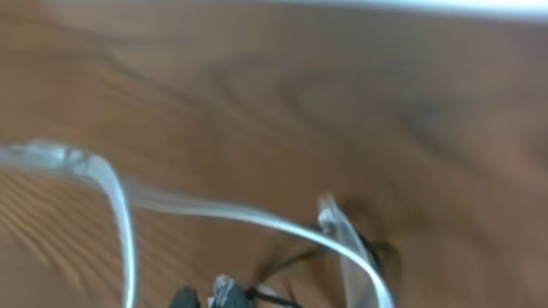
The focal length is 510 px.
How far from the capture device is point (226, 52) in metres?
0.53

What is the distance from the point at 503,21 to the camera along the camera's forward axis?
1.380 feet

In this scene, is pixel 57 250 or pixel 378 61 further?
pixel 57 250

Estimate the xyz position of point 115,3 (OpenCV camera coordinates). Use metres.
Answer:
(-0.214, -0.203, 0.658)

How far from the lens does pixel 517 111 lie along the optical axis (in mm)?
383

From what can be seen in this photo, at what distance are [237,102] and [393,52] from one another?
14.6cm

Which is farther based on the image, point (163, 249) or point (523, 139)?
point (163, 249)

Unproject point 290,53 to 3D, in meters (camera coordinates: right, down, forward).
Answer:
(0.014, -0.096, 0.493)

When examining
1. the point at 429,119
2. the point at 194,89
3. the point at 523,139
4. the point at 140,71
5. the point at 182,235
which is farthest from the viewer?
the point at 140,71

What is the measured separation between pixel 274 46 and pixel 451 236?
246 mm

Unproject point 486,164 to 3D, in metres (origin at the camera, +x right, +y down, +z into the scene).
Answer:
(0.143, 0.007, 0.374)

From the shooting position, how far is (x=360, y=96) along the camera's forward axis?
1.443 ft

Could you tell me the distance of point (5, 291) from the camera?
495 mm

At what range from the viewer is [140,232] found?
18.20 inches

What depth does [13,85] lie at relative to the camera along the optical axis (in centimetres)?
67.3

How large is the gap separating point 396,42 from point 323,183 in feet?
0.46

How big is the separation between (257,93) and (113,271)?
21.4 centimetres

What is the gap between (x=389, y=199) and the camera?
1.273 ft

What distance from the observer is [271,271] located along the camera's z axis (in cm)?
39.5

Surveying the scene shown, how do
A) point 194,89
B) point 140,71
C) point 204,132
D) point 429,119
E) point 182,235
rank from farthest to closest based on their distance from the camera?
point 140,71
point 194,89
point 204,132
point 182,235
point 429,119

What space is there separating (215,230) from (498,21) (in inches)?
10.98

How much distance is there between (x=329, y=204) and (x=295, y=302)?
7.9cm

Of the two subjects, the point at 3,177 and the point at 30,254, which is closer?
the point at 30,254
